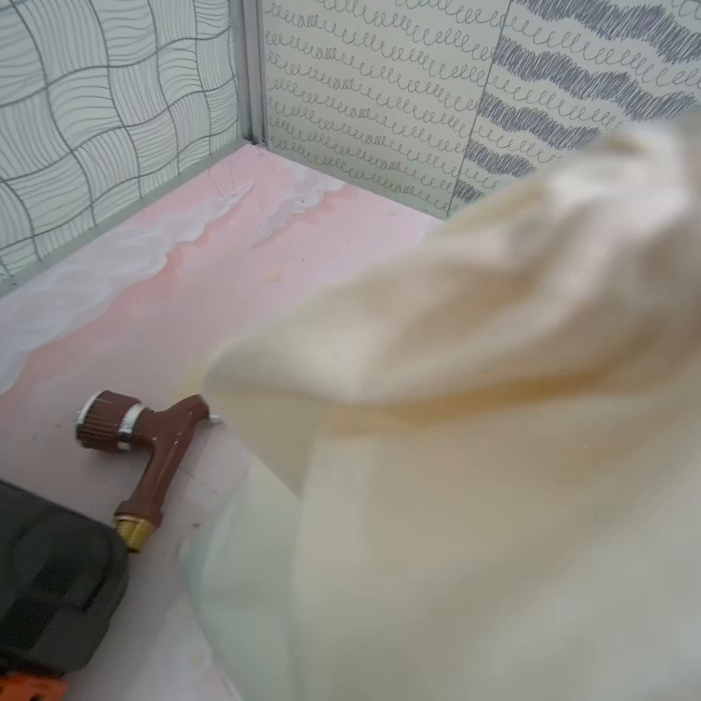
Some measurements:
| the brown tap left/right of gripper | Left |
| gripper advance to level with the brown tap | 0.15m |
